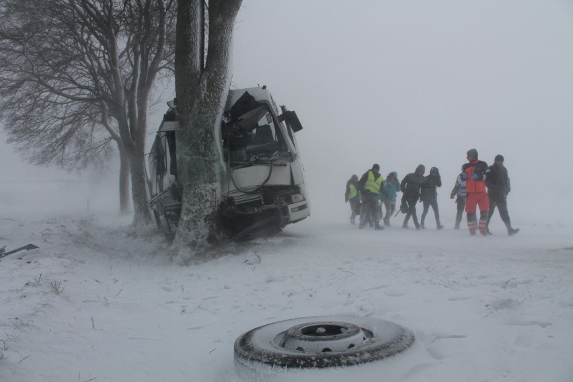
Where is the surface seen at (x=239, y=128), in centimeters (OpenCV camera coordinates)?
(-86, -116, 812)

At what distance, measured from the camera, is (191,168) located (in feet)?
24.5

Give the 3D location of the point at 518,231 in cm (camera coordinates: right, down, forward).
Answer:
(537, 94, 1015)

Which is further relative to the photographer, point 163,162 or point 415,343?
point 163,162

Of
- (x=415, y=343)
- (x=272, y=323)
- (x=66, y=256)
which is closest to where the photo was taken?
(x=415, y=343)

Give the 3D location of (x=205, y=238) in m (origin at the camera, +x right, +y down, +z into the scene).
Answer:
(-1.37, 0.80, 7.40)

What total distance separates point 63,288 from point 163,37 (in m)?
11.1

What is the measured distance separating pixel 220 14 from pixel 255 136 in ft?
7.29

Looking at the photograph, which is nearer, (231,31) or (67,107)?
(231,31)

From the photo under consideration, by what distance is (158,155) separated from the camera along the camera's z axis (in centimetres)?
973

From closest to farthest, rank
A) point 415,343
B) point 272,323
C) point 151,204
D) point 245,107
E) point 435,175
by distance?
point 415,343 < point 272,323 < point 245,107 < point 151,204 < point 435,175

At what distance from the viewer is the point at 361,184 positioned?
1223 centimetres

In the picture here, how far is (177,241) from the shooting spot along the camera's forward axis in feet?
24.4

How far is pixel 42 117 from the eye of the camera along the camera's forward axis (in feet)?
54.2

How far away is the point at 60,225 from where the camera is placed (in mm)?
10977

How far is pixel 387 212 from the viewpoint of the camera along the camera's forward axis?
13.2 meters

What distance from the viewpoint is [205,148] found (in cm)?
746

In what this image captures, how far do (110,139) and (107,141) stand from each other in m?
0.53

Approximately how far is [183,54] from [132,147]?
8.17 meters

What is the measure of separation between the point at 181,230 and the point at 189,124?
1.80 metres

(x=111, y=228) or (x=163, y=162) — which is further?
(x=111, y=228)

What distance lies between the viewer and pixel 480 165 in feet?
31.4

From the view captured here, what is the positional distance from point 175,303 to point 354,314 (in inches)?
79.2
